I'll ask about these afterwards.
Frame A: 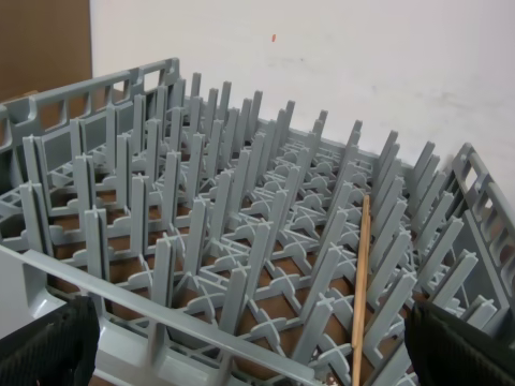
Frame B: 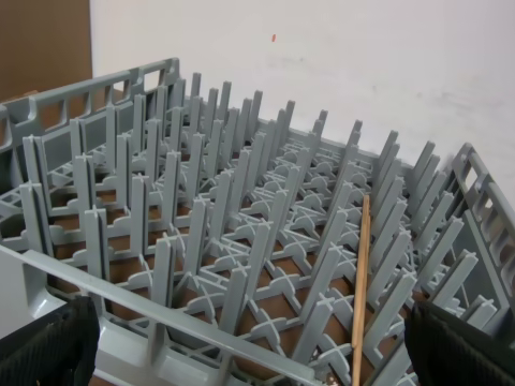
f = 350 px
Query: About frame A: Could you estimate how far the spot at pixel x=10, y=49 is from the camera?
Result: The camera is 52.2 cm from the spot at pixel x=10, y=49.
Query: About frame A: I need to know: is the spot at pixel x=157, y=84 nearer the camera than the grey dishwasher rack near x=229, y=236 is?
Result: no
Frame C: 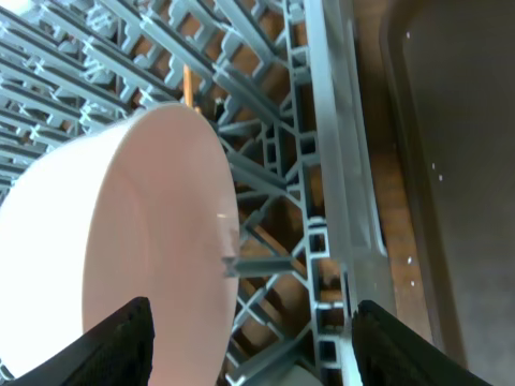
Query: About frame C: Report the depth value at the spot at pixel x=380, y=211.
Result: The camera is 22.6 cm from the spot at pixel x=380, y=211.
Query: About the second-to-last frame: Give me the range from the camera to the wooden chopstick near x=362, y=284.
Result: It's roughly 32.4 cm from the lens.
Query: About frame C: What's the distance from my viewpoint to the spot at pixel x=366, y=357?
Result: Depth: 8.4 cm.
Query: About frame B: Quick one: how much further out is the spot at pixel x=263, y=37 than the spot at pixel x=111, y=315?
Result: Looks like 31.0 cm.
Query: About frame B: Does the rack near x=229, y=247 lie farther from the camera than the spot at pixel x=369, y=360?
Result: yes
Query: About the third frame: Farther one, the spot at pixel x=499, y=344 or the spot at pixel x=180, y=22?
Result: The spot at pixel x=180, y=22 lies farther out.
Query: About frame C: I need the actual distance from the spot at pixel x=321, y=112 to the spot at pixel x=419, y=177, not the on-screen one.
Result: Somewhere around 10.4 cm.
